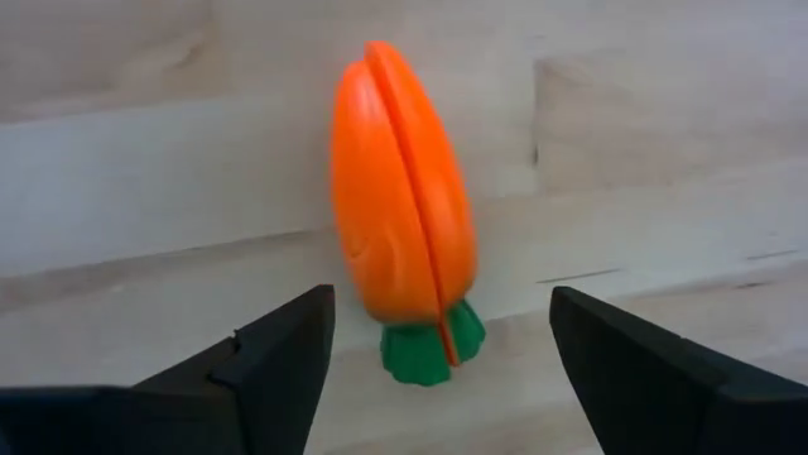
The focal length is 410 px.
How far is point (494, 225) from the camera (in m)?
0.142
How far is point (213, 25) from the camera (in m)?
0.111
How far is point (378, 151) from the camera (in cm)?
9.8
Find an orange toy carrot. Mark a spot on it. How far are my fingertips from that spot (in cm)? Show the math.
Where the fingertips would meet: at (445, 303), depth ≈ 11.0 cm
Orange toy carrot: at (403, 201), depth ≈ 9.8 cm
Ahead = object depth - fingertip depth = 9.8 - 11.0 = -1.2 cm
Right of the fingertips ≈ -1.1 cm
Down from the fingertips ≈ -2.6 cm
Total distance = sqrt(ahead^2 + right^2 + down^2) = sqrt((-1.2)^2 + (-1.1)^2 + (-2.6)^2) = 3.1 cm
